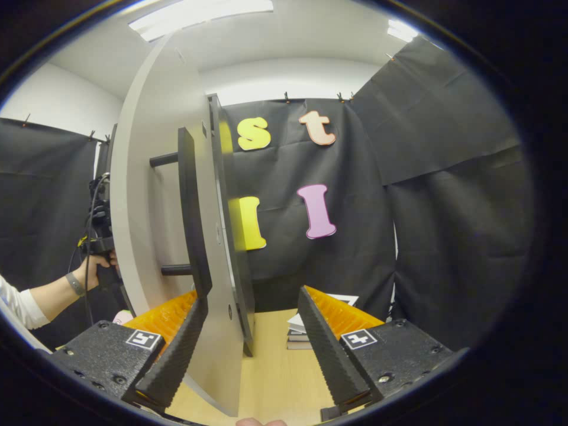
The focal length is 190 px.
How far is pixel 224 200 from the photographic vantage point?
16.75 inches

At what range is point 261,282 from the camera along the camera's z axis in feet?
3.005

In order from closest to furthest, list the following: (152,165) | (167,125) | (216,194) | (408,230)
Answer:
(152,165), (167,125), (216,194), (408,230)

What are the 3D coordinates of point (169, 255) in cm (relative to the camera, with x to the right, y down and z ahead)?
(-9.8, 4.2, 13.8)

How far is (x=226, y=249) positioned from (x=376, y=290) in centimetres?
96.9

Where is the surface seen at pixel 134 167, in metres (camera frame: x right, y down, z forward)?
(-0.101, -0.038, 0.096)

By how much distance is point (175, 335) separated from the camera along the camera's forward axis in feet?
0.208

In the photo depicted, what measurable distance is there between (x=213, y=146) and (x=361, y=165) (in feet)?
2.777

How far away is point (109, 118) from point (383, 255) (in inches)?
94.40

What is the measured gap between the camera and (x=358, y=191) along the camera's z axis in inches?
38.63

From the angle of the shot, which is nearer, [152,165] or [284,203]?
[152,165]

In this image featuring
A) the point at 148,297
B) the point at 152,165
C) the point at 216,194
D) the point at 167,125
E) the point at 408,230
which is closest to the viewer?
the point at 148,297

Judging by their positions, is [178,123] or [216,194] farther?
[216,194]

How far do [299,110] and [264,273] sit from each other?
1.128 metres

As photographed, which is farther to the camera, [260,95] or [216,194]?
[260,95]

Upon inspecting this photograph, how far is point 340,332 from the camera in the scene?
0.239 ft

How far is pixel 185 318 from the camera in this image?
82mm

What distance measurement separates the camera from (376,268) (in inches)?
37.49

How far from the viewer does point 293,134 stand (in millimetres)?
1026

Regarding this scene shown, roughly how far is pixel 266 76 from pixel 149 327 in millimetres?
1663

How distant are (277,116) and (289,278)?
1079mm

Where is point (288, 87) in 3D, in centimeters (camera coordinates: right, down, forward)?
(8.3, -103.5, 109.1)

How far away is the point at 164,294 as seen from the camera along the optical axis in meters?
0.110
